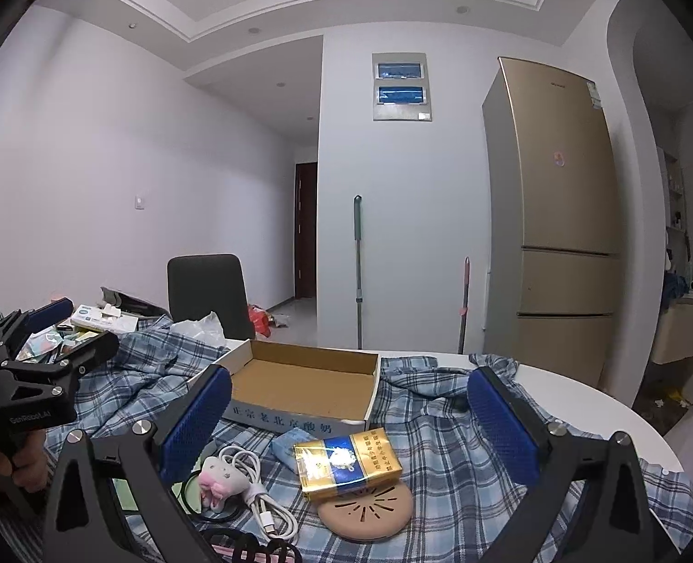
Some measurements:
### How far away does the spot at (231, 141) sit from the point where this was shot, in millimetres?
2550 mm

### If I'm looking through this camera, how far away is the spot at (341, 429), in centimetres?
27.6 cm

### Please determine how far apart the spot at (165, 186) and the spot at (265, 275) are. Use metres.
1.952 m

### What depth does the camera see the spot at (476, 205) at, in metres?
1.344 m

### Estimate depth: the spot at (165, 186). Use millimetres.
1767 mm

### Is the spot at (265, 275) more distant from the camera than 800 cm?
no

